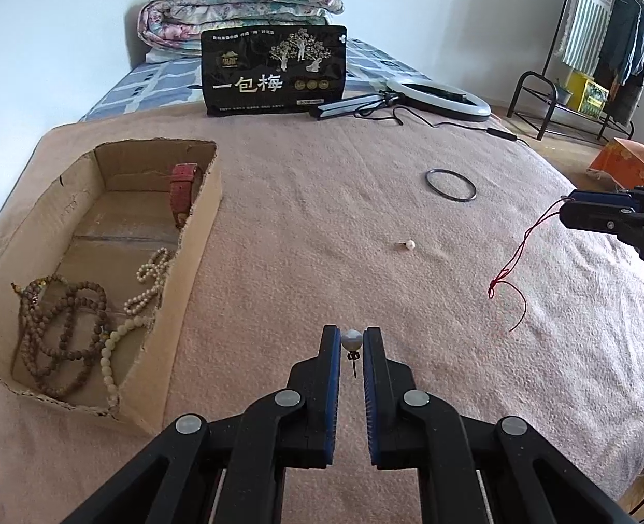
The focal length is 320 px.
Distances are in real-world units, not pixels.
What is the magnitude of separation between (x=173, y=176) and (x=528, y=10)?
2.439 metres

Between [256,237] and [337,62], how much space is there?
0.355m

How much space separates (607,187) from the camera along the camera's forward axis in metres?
1.174

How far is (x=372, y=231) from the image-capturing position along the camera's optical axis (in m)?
0.303

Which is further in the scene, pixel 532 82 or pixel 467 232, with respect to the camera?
pixel 532 82

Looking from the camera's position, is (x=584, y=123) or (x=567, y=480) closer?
(x=567, y=480)

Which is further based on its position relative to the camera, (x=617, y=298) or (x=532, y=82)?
(x=532, y=82)

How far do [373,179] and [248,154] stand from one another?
16.3cm

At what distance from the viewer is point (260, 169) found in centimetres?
36.7

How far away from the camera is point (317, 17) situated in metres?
0.919

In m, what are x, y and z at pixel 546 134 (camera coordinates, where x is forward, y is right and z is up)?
(1.638, 1.499, 0.865)

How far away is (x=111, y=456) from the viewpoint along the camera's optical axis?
5.74 inches

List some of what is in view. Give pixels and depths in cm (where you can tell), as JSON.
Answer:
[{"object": "open cardboard box", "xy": [192, 260], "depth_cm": 23.3}, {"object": "clothes rack", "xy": [602, 47]}, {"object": "ring light", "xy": [439, 96]}, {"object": "dark bangle", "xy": [450, 184]}, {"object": "black snack bag", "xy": [275, 70], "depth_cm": 44.4}, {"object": "red strap", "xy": [182, 187], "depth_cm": 23.9}]

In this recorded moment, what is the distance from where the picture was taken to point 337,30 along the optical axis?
0.416m

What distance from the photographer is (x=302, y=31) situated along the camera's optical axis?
1.328ft

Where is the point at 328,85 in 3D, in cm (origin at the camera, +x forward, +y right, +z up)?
(47.4, 0.6, 29.2)

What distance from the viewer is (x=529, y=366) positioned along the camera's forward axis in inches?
8.25

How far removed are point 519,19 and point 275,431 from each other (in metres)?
2.464
